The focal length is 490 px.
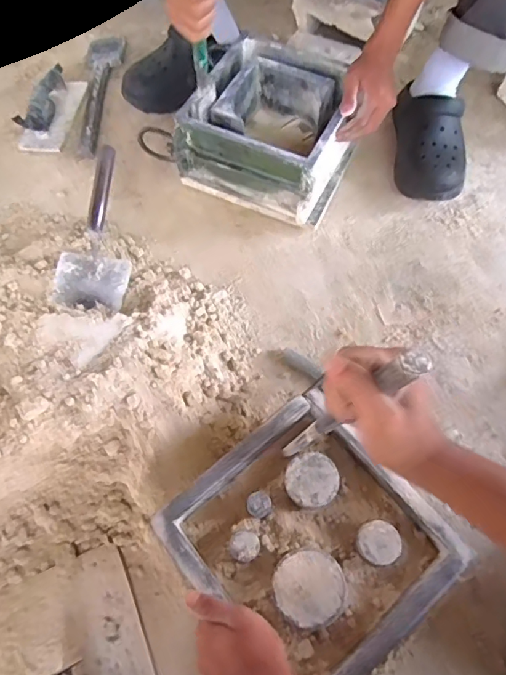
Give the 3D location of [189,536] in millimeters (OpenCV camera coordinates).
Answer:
(-69, 217, 531)

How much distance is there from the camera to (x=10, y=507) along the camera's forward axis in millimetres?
587

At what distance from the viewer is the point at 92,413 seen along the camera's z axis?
1.948ft

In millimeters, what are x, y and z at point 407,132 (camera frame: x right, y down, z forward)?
(258, -344, 812)

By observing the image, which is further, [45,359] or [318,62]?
[318,62]

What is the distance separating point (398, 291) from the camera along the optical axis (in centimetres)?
75.5

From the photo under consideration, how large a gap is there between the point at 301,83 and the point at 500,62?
0.28m

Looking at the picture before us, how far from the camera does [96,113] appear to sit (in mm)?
900

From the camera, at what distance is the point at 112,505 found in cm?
60.6

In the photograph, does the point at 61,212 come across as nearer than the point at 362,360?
No

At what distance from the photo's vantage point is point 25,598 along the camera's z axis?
570 millimetres

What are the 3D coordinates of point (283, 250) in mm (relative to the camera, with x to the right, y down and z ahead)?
(49, -140, 782)

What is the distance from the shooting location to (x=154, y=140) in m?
0.84

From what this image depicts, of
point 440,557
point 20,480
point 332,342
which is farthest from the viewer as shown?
point 332,342

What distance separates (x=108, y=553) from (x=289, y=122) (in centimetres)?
70.1

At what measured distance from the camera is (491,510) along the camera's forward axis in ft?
1.10

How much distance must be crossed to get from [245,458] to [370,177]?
53.0 cm

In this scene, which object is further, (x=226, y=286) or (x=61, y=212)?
(x=61, y=212)

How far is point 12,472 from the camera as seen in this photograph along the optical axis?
0.57 m

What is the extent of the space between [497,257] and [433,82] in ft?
0.96

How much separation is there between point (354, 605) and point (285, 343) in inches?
13.98

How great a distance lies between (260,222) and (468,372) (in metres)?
0.40

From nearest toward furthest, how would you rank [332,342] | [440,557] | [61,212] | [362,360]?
[362,360]
[440,557]
[332,342]
[61,212]
